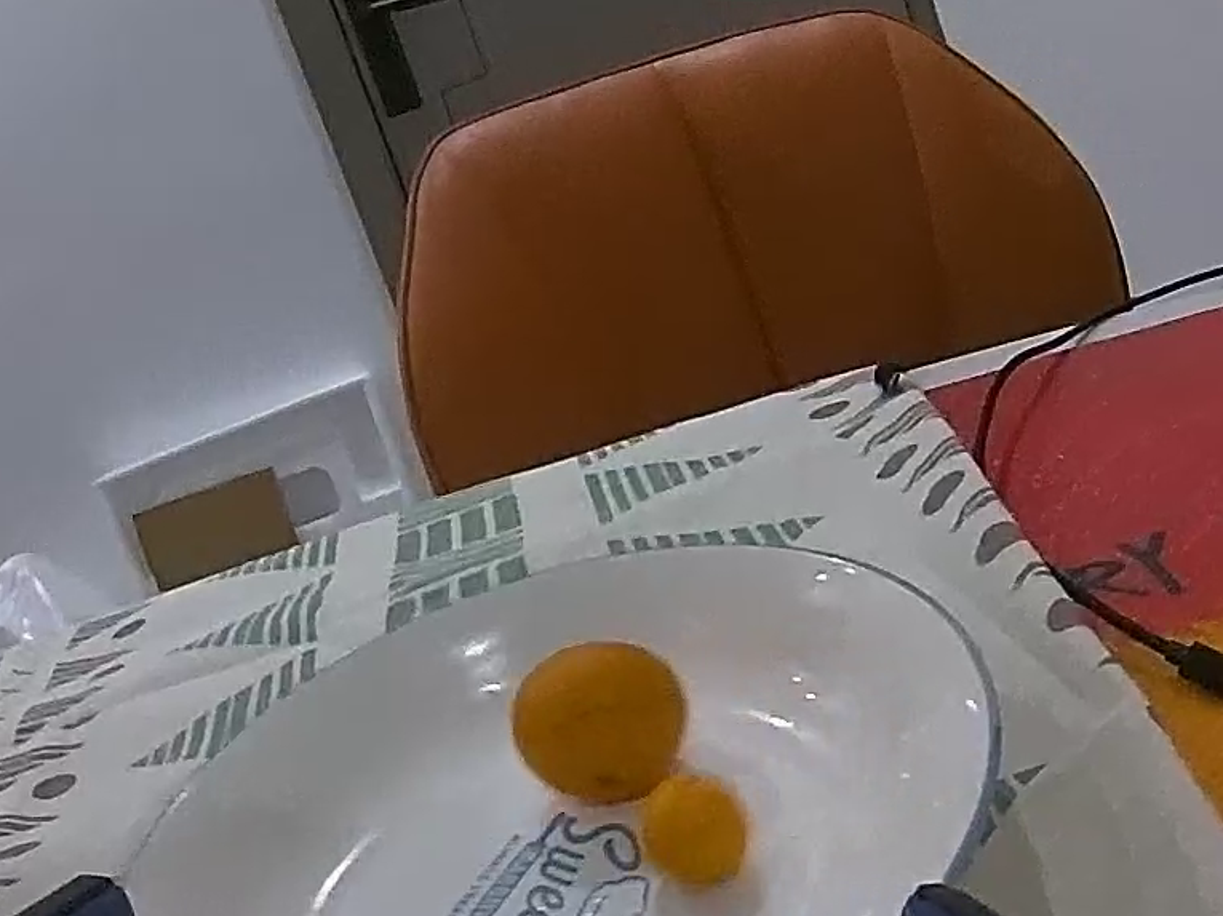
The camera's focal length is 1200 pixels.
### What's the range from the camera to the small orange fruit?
about 0.26 m

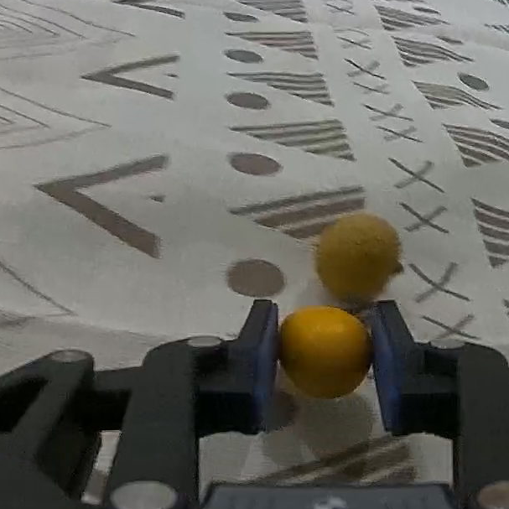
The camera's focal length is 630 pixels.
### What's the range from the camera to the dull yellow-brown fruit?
about 0.19 m

